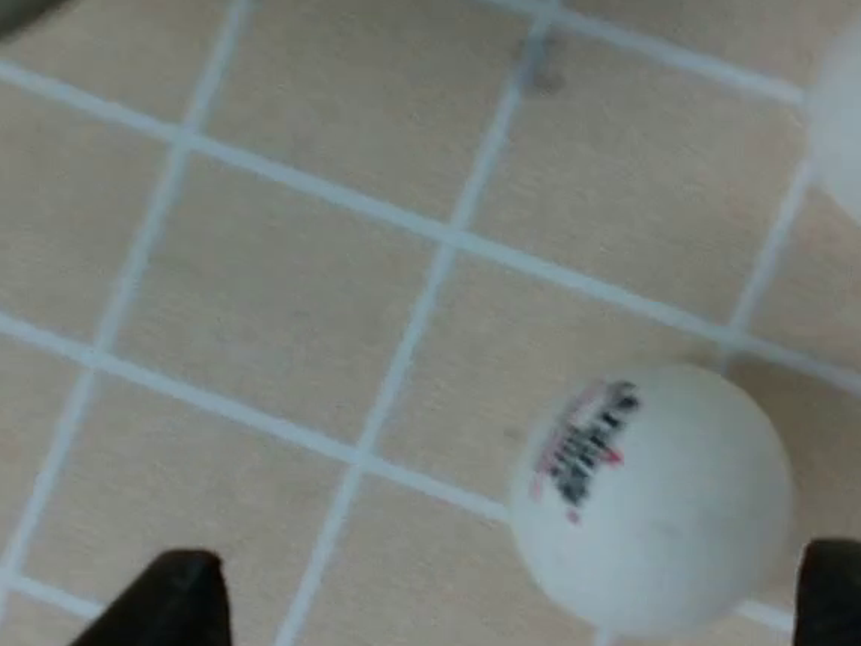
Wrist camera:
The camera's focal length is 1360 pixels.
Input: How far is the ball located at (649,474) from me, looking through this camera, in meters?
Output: It's roughly 0.181 m from the lens.
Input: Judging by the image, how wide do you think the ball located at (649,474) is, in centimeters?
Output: Approximately 3.9 cm.
